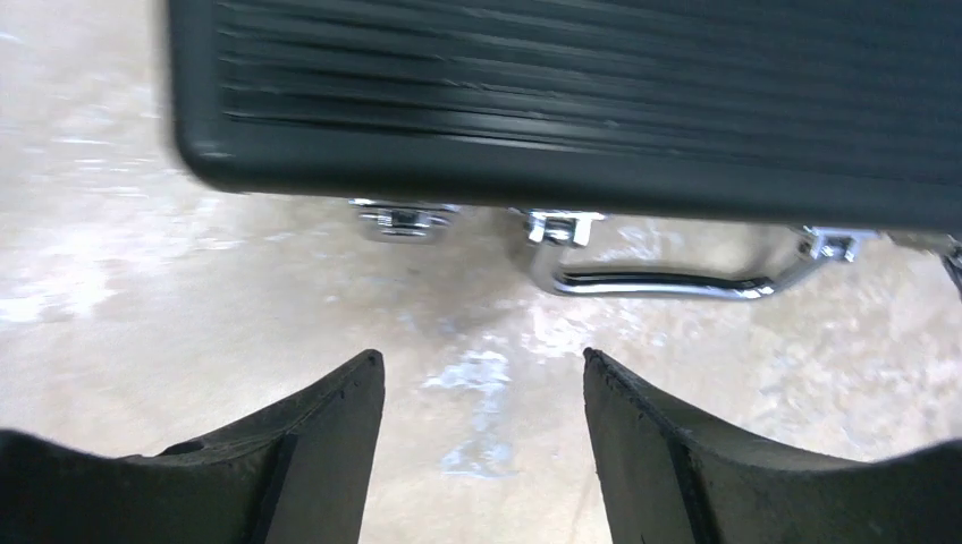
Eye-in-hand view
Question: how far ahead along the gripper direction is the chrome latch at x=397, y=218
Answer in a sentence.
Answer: The forward offset of the chrome latch at x=397, y=218 from the gripper's fingertips along the gripper's axis is 1.9 cm.

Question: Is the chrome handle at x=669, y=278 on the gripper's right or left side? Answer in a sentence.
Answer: To line up with the chrome handle at x=669, y=278, the gripper must shift right.

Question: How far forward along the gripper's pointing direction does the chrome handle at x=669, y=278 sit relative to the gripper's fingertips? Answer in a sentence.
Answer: Along the tool axis, the chrome handle at x=669, y=278 sits beyond the tool tip by 5.0 cm.

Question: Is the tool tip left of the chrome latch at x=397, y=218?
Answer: No

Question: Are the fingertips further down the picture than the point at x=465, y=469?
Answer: No.

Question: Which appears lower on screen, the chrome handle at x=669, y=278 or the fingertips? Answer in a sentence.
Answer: In the 2D image, the fingertips appear lower than the chrome handle at x=669, y=278.

